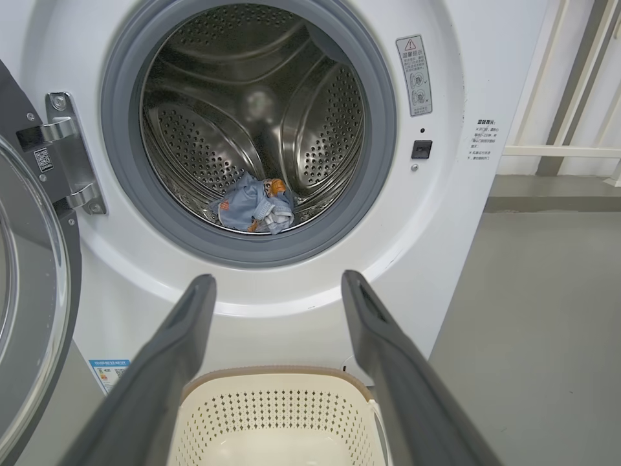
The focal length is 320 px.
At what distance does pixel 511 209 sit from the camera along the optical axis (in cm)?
126.2

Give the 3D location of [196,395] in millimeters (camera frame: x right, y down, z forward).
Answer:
(-167, 237, 452)

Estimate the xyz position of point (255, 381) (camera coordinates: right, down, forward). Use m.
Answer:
(-0.085, 0.228, 0.482)

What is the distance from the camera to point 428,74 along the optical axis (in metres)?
0.321

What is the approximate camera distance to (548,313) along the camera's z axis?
30.73 inches

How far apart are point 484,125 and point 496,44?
0.078m

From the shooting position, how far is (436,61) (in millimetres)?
315

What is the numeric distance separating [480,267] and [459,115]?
0.707 meters

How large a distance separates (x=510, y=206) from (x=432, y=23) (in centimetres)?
118.5

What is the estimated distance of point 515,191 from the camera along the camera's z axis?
125.8 cm

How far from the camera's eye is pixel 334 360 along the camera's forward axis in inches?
21.00

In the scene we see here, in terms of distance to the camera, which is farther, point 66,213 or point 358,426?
point 358,426

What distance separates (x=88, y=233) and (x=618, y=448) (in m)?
0.852

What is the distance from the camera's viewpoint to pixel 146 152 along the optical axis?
355mm

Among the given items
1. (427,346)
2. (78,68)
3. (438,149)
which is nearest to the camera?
(78,68)

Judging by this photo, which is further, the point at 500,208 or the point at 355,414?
the point at 500,208

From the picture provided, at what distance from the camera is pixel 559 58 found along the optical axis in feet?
3.680

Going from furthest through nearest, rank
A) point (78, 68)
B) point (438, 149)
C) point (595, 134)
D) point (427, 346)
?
1. point (595, 134)
2. point (427, 346)
3. point (438, 149)
4. point (78, 68)

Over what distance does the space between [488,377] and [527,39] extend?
0.580 metres

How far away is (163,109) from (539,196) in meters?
1.313

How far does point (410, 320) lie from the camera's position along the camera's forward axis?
1.639ft

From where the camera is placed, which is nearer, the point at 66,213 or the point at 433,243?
the point at 66,213

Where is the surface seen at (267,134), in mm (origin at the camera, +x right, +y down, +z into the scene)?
(-91, -206, 649)
